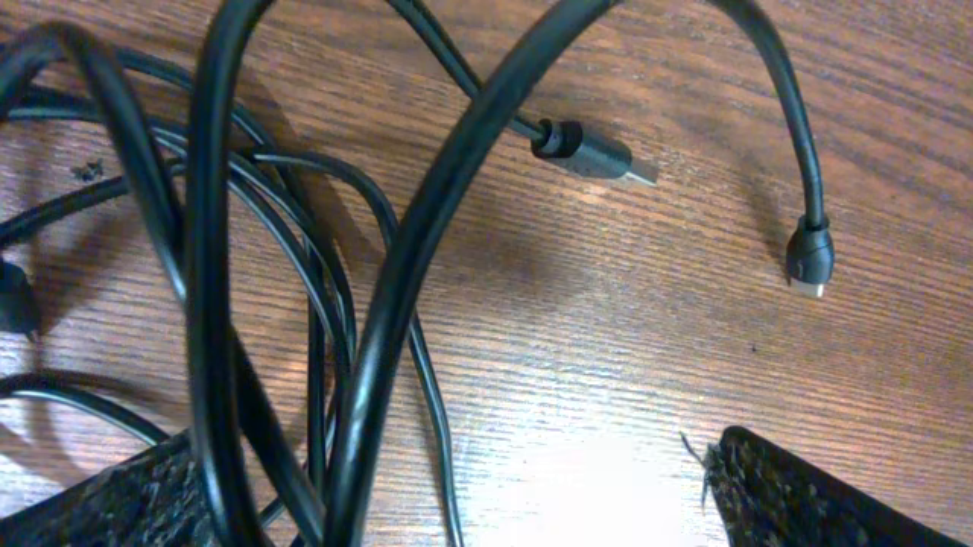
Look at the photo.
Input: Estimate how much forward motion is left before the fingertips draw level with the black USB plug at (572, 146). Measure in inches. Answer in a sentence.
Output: Along the gripper's pointing direction, the black USB plug at (572, 146) lies ahead of the fingertips by 1.6 in.
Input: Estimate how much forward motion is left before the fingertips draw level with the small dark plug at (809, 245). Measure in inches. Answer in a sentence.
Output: Along the gripper's pointing direction, the small dark plug at (809, 245) lies ahead of the fingertips by 2.0 in.
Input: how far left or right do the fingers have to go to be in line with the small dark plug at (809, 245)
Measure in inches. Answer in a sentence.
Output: In the left-right direction, the small dark plug at (809, 245) is displaced from the claw by 3.4 in right.
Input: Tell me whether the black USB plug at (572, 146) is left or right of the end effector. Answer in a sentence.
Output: In the photo, the black USB plug at (572, 146) is found to the right of the gripper.
